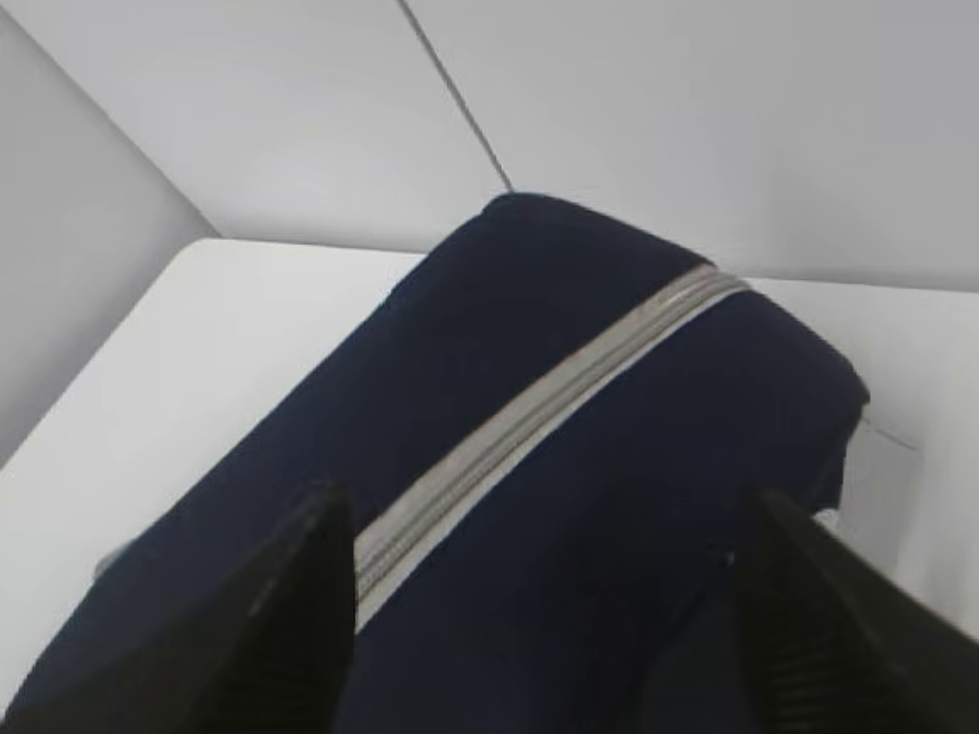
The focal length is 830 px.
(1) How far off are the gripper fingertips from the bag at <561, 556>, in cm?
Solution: 5.3 centimetres.
